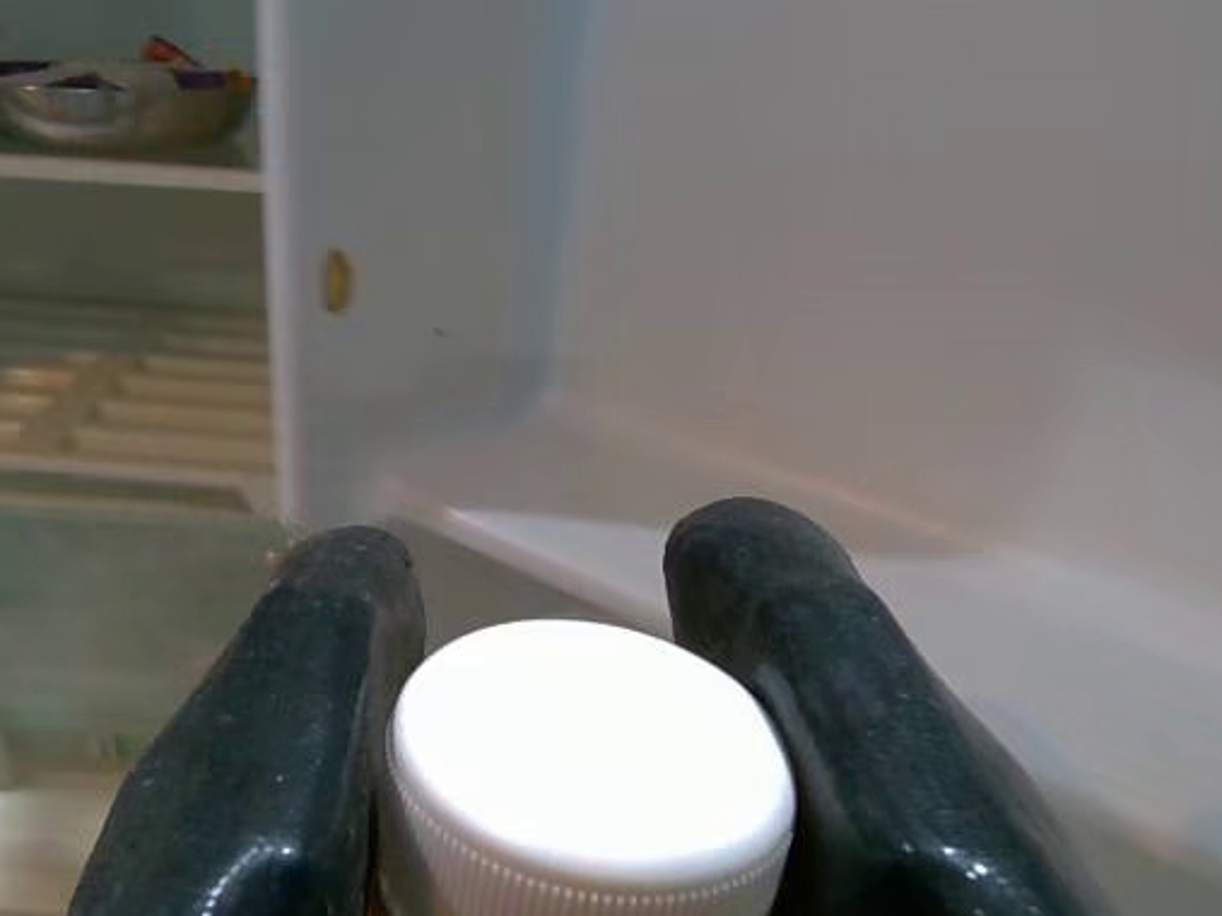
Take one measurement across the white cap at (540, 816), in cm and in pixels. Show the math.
Physical size: about 2.5 cm
Edges: (389, 776), (776, 879)
Size in the image = sqrt((776 - 389)^2 + (879 - 776)^2) = 400 px
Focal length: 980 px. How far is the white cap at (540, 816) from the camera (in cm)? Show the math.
Distance = focal length * physical size / size in the image = 980 * 2.5 / 400 = 6.1 cm
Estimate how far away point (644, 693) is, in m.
0.070
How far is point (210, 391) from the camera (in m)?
0.600
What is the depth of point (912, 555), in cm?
23.1
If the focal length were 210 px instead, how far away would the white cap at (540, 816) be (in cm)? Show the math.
Distance = focal length * physical size / size in the image = 210 * 2.5 / 400 = 1.3 cm
